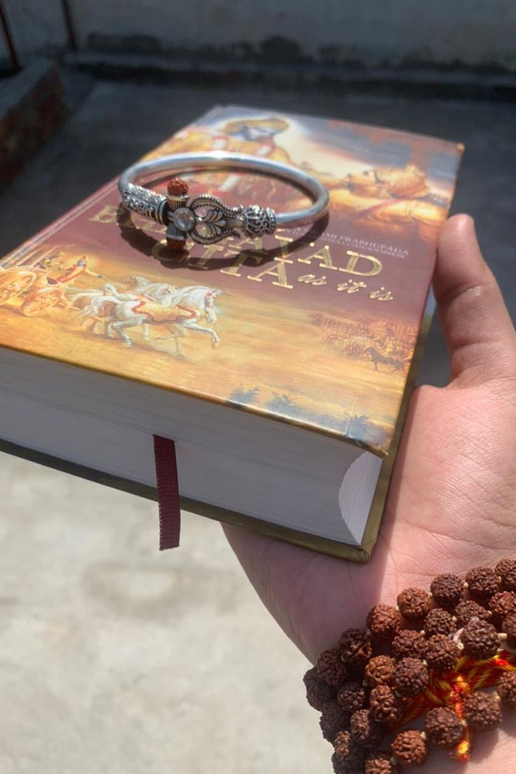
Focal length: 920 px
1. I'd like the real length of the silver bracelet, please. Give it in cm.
Roughly 7 cm.
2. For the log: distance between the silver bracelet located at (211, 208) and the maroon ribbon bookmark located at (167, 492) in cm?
Roughly 10 cm.
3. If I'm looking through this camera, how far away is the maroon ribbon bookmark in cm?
Roughly 29 cm.
